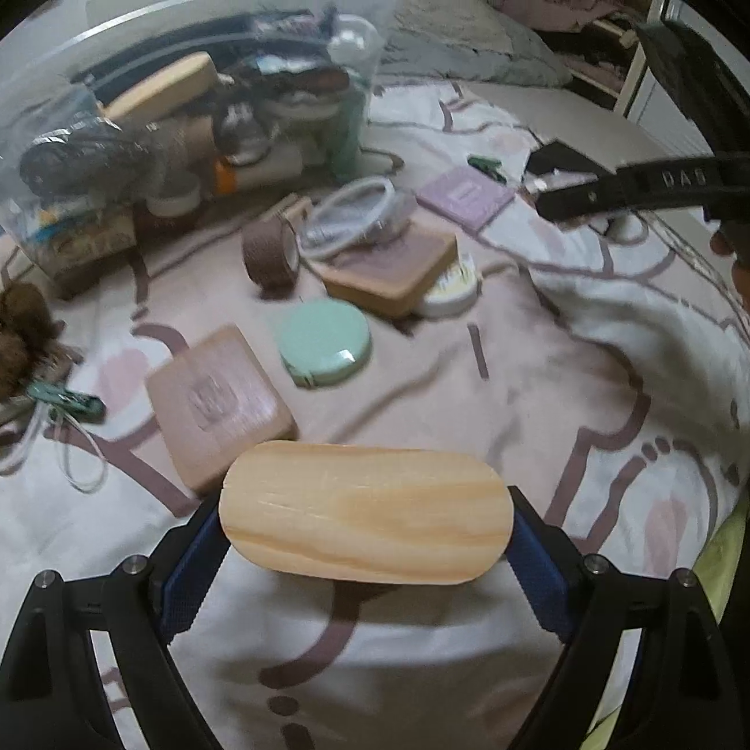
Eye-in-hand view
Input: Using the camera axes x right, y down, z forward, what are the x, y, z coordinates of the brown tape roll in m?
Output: (-0.053, -0.082, 0.190)
